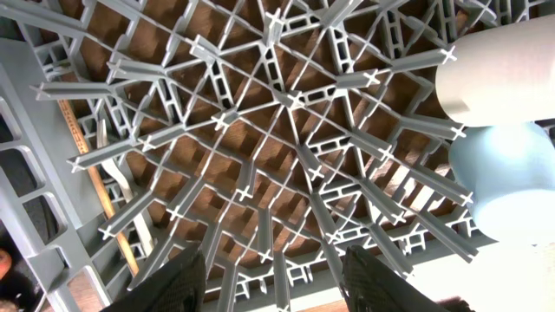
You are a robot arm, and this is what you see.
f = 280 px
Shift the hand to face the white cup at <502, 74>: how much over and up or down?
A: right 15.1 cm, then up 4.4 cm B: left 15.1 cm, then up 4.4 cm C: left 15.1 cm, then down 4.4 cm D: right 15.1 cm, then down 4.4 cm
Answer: A
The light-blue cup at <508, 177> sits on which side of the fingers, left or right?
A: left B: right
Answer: B
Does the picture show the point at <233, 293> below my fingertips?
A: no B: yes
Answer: B
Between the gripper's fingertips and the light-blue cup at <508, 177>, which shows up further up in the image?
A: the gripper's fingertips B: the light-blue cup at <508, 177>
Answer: B
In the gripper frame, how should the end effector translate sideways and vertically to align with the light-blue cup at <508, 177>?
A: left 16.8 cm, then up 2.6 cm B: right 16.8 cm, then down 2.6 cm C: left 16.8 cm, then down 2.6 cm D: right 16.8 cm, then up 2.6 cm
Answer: B
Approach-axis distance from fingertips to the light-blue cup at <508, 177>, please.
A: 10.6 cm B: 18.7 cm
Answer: A
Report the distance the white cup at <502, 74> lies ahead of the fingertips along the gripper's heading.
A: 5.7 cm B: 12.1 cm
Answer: B
